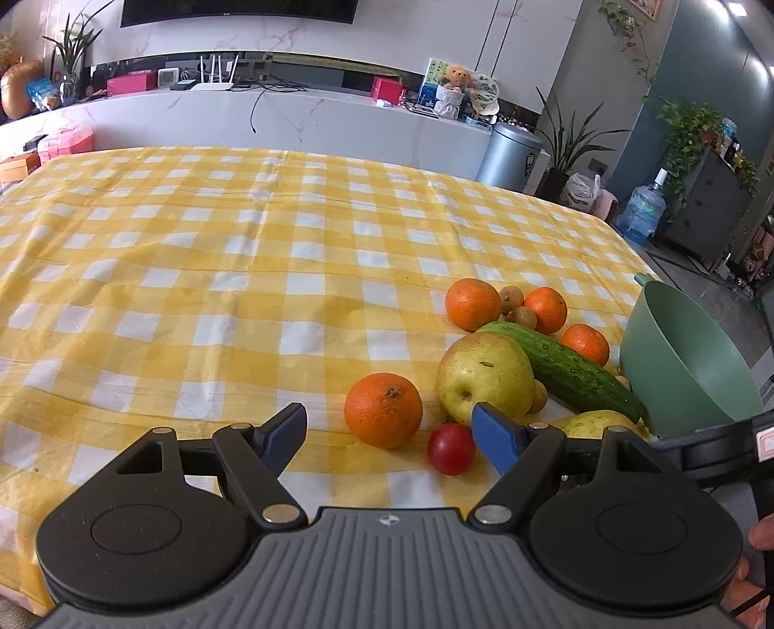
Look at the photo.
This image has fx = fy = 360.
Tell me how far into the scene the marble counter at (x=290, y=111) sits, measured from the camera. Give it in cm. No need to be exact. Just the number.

138

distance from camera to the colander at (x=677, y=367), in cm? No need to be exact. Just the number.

21

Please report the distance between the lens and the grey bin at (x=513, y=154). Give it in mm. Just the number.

1458

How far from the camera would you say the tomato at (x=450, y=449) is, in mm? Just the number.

192

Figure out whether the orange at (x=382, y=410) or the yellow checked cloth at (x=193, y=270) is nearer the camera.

orange

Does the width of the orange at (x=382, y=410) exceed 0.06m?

no

